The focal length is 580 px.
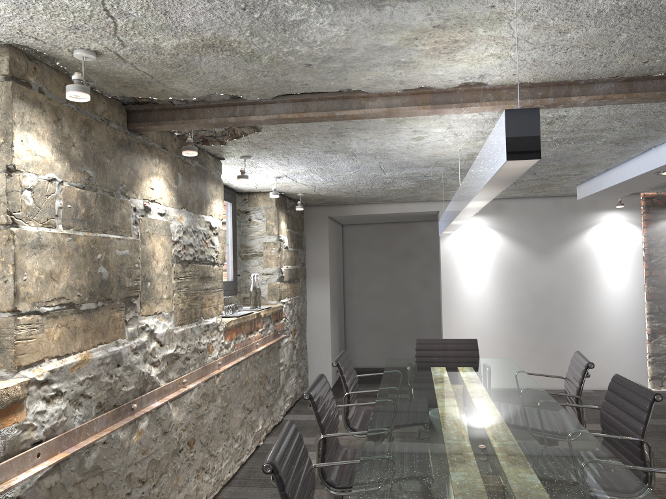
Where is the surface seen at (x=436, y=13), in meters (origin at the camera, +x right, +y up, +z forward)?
(0.30, 0.70, 1.71)

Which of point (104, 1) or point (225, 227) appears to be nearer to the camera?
point (104, 1)

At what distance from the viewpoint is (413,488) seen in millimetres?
1807

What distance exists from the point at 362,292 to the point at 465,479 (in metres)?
6.21

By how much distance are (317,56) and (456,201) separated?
3.22ft

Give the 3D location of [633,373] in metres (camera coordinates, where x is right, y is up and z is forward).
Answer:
(3.27, -1.35, 6.29)

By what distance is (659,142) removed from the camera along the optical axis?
3.64m

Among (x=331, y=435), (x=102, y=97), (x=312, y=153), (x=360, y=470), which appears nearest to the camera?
(x=360, y=470)

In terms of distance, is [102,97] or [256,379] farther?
[256,379]

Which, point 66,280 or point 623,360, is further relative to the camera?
point 623,360

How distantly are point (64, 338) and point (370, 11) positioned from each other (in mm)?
1532

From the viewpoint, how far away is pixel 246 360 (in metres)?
4.27

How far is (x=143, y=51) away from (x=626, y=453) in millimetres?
2635

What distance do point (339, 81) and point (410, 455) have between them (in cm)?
146

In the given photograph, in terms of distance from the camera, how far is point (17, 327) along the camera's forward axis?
1.84 meters

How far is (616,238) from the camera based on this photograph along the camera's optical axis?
6352 millimetres

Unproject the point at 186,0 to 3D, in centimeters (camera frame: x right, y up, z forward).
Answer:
(-40, 69, 159)

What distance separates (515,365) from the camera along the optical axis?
3954 mm

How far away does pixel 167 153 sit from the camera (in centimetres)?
301

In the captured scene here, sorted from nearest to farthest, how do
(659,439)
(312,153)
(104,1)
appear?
(104,1) → (312,153) → (659,439)

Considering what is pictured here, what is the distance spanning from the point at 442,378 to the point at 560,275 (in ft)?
11.3

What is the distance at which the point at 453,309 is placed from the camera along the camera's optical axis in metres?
6.57

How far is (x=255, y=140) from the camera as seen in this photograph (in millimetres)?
3326
